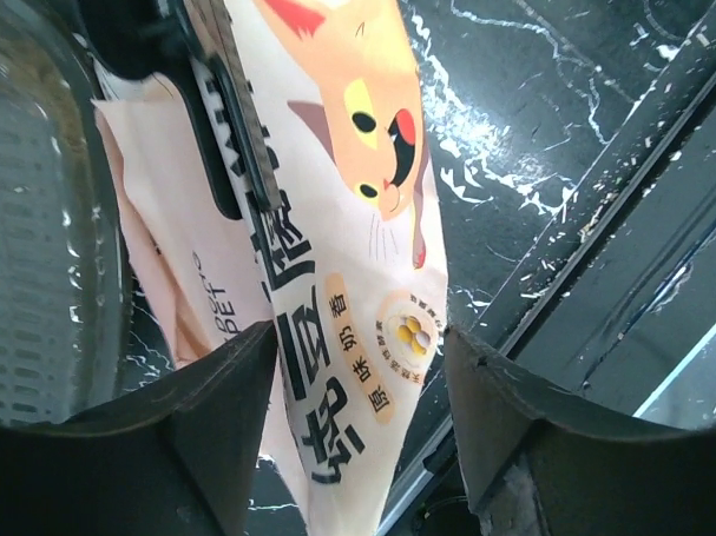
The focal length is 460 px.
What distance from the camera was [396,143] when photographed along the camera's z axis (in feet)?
0.597

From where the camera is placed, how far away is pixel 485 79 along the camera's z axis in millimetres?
273

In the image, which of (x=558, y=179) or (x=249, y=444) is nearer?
(x=249, y=444)

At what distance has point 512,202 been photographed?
0.986 ft

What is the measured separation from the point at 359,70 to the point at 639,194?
0.241m

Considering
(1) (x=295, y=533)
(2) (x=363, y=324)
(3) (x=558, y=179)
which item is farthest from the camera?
(1) (x=295, y=533)

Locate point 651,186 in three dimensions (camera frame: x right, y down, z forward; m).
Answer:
(0.198, -0.055, 0.305)

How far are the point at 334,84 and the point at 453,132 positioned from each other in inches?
5.67

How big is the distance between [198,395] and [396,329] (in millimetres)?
100

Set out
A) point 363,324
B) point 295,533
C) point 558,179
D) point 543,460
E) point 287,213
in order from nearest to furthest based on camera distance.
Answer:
point 543,460 < point 287,213 < point 363,324 < point 558,179 < point 295,533

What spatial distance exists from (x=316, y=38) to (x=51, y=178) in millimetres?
125

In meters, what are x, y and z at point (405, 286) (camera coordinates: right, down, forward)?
(0.019, 0.008, 0.186)

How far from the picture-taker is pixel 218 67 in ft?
0.402

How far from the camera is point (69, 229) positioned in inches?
7.78

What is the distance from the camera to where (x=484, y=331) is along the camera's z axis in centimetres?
33.6

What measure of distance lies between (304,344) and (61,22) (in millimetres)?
166

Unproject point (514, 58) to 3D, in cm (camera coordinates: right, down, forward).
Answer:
(9.3, -12.4, 27.0)

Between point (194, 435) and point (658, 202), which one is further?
point (658, 202)

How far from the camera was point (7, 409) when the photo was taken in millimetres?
224

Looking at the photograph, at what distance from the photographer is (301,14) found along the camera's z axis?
0.479 feet

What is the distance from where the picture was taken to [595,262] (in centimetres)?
32.0

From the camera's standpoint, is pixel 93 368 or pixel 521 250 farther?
pixel 521 250

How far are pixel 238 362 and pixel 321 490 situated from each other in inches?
2.36
